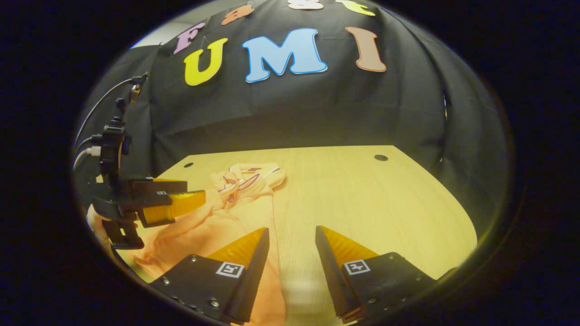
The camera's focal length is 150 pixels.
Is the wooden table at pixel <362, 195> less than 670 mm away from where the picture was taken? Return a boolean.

true

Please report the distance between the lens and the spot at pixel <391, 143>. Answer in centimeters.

55.2

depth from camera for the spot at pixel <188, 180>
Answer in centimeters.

44.9

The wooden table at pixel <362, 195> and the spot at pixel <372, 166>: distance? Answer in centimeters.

16.2

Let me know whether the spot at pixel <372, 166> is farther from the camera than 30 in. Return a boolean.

false

